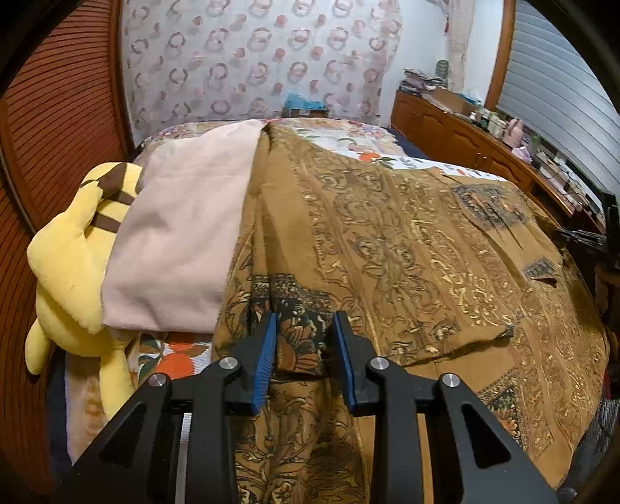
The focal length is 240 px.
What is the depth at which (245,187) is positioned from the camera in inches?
6.42

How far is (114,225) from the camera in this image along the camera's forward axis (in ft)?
1.013

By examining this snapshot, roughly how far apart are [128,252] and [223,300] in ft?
0.263

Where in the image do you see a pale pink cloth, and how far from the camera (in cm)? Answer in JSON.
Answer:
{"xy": [182, 240], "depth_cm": 13.7}

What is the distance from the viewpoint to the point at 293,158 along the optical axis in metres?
0.182

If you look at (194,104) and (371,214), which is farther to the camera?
(194,104)

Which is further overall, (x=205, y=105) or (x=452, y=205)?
(x=205, y=105)

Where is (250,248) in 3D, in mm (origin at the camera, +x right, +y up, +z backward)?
(-32, 8, -141)

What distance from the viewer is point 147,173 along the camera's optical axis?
0.179 meters

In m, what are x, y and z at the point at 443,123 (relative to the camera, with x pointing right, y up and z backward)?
(1.041, 1.037, -1.367)

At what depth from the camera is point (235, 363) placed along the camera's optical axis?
0.248 ft

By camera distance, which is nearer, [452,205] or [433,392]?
[433,392]

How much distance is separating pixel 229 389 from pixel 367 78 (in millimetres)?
2298

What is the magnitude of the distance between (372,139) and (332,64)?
1.036 m

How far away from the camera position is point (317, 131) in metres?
1.084

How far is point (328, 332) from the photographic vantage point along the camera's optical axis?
11.6 centimetres

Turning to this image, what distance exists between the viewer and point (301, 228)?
5.89 inches

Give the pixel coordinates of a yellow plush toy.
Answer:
(70, 264)

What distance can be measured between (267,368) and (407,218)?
17.1 centimetres
